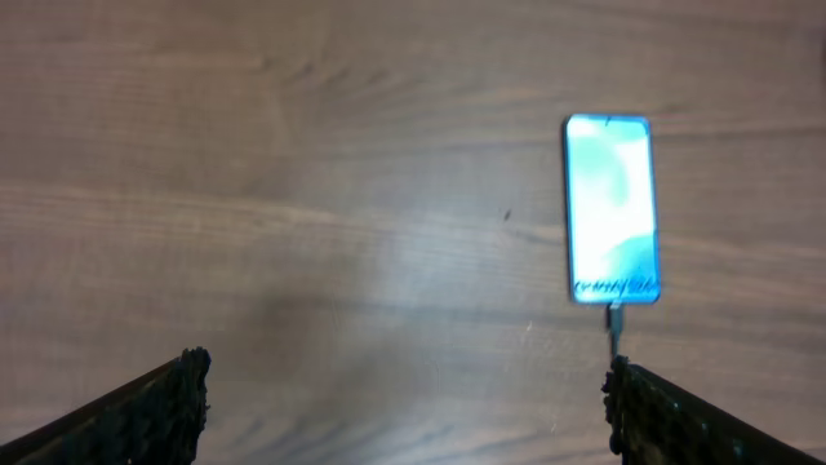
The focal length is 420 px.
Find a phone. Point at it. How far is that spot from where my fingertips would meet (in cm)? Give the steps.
Where the fingertips would meet: pixel (409, 382), depth ≈ 9.5 cm
Phone: pixel (609, 163), depth ≈ 35.5 cm
Ahead = object depth - fingertip depth = 35.5 - 9.5 = 26.0 cm
Right of the fingertips ≈ 16.7 cm
Down from the fingertips ≈ -9.3 cm
Distance = √(ahead² + right² + down²) = √(26.0² + 16.7² + (-9.3)²) = 32.3 cm
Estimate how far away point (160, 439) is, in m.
0.080
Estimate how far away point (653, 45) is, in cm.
38.3
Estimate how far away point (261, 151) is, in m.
0.335
